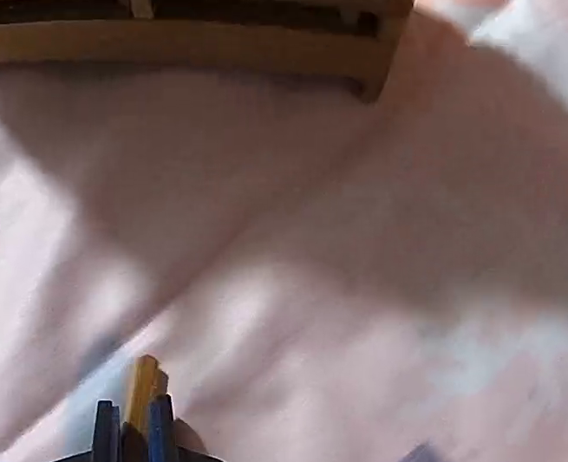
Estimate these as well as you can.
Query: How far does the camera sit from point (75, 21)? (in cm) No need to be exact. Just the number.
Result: 14
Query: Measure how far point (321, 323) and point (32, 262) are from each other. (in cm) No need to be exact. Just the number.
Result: 8
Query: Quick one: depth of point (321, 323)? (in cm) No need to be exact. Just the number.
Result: 14
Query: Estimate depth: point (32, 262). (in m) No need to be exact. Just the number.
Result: 0.14
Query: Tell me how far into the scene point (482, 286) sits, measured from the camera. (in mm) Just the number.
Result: 147
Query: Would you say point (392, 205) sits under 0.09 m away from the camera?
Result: No
